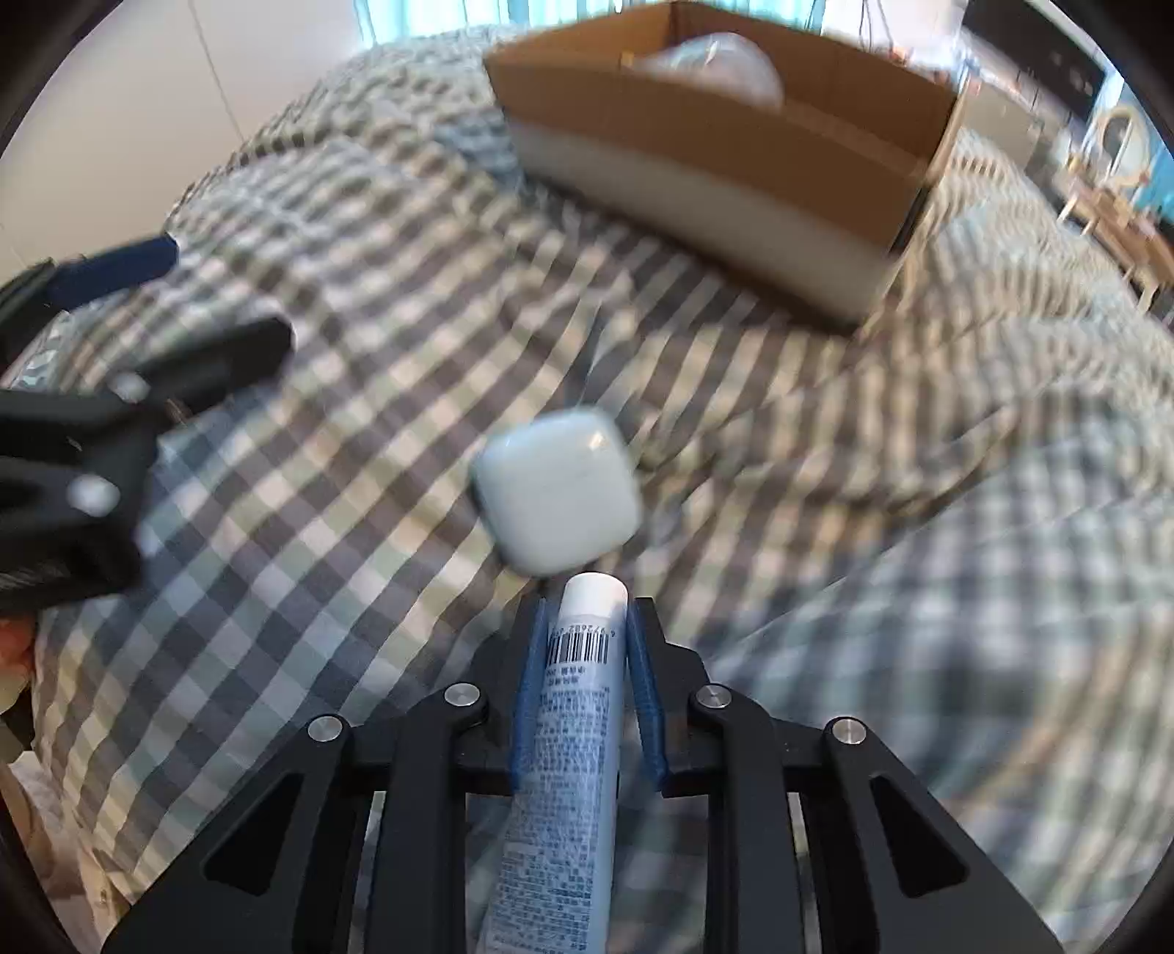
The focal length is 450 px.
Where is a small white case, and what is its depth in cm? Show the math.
Pixel: (556, 485)
Edge pixels: (487, 523), (631, 461)
Apparent span = sqrt((631 - 487)**2 + (523 - 461)**2) = 157 px
Real span ~ 5.3 cm
Depth = focal length * real span / apparent span = 450 * 5.3 / 157 = 15.2 cm
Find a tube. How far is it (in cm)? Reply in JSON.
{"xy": [552, 866], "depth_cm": 6.2}
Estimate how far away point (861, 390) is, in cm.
16.0
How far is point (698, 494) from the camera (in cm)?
16.4
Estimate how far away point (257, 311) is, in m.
0.12
